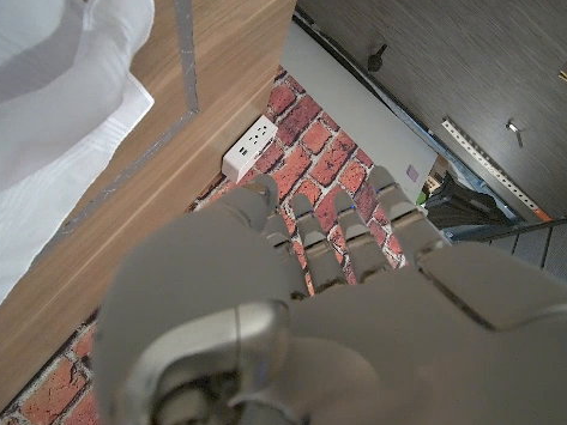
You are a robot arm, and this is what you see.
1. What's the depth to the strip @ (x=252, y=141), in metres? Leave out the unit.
0.597
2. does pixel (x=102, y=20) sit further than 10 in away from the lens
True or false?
false
